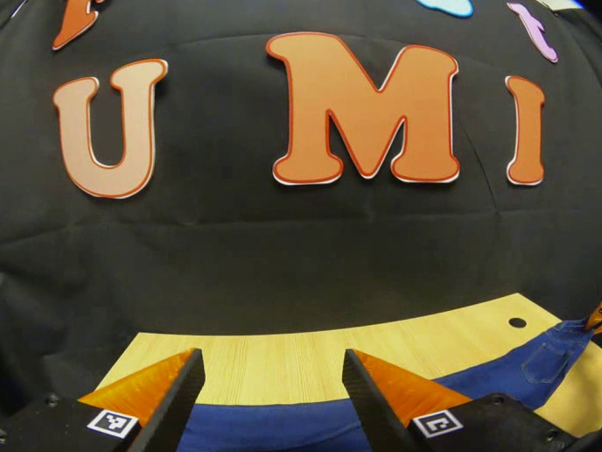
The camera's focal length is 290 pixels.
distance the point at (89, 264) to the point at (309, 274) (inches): 14.1
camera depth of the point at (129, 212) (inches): 13.7
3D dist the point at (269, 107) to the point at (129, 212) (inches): 10.2
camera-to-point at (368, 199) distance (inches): 15.0
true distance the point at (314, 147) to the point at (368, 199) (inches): 4.3
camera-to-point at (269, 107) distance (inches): 13.4
